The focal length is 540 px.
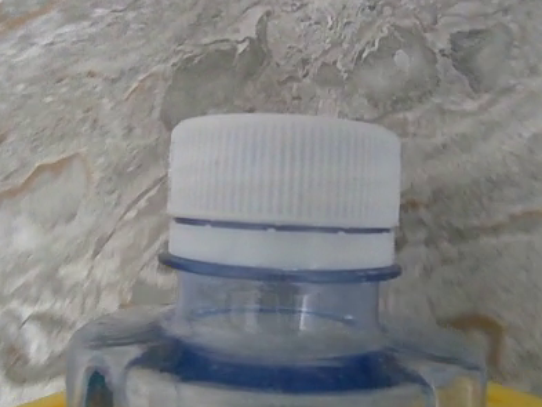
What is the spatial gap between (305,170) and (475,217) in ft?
0.164

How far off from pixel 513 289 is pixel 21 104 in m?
0.129

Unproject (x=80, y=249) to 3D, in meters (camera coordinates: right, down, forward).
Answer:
(-0.048, 0.012, 0.135)

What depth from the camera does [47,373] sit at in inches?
5.37

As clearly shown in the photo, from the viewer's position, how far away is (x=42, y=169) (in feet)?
0.462

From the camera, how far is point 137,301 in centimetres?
12.9

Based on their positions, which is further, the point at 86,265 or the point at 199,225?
the point at 86,265

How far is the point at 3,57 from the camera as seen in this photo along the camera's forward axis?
0.147 m

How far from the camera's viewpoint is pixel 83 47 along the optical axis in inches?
5.46

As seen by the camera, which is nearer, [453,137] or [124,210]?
[453,137]

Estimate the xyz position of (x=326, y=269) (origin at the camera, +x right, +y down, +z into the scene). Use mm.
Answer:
(8, 9, 74)

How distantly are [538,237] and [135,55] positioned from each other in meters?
0.100

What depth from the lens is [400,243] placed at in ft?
0.364

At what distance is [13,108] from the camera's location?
0.476 feet

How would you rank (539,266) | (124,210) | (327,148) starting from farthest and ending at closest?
(124,210)
(539,266)
(327,148)

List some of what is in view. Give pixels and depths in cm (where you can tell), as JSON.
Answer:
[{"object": "white cap", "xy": [283, 164], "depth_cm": 7.3}, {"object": "clear bottle", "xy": [280, 406]}]

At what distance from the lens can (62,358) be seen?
5.32 inches

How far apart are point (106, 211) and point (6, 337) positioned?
0.148ft
